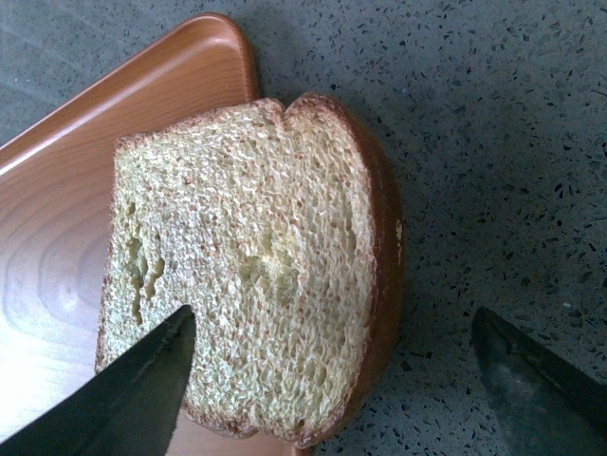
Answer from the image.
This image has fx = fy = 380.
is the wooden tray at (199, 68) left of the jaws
yes
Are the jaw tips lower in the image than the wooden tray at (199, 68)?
yes
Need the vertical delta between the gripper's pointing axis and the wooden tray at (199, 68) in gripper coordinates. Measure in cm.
up 4.6 centimeters
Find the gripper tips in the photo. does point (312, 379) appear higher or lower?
lower
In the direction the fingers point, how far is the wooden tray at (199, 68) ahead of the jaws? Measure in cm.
13.1 centimeters
